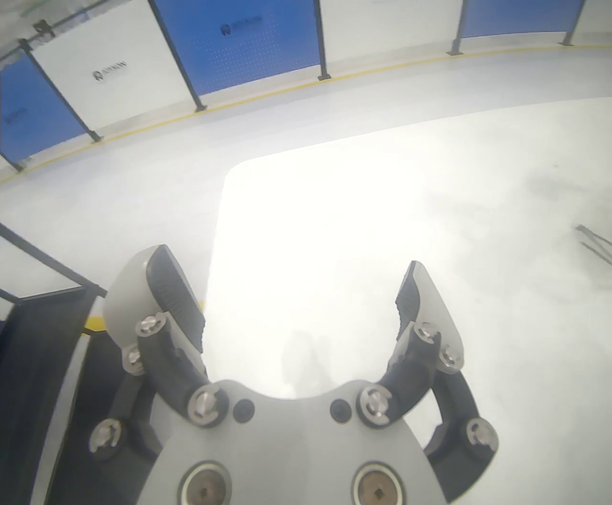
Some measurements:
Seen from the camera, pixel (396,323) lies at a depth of 0.230 m.
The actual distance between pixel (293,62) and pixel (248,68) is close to 0.494 m.
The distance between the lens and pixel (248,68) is 2.415 m.
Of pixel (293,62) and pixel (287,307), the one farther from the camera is pixel (293,62).
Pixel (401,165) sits 0.370 m from the camera.
